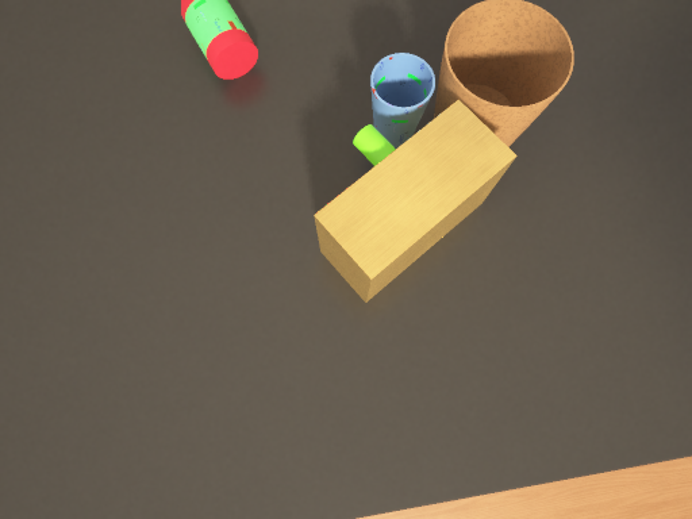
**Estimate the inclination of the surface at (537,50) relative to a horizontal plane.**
85°.

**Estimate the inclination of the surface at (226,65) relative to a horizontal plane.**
90°.

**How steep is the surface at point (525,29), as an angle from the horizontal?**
86°.

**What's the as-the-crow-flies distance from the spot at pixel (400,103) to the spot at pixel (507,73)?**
9.6 centimeters.

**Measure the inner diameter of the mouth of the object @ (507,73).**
8.9 centimeters.

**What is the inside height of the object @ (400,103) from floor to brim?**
7.4 centimeters.

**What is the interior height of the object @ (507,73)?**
9.2 centimeters.

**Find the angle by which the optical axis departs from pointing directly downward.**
15°.

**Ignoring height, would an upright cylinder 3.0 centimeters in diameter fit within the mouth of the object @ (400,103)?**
Yes.

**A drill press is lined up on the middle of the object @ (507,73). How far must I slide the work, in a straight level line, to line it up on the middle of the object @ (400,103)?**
7.5 centimeters.

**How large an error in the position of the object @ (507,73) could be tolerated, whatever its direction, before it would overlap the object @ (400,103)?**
0.6 centimeters.

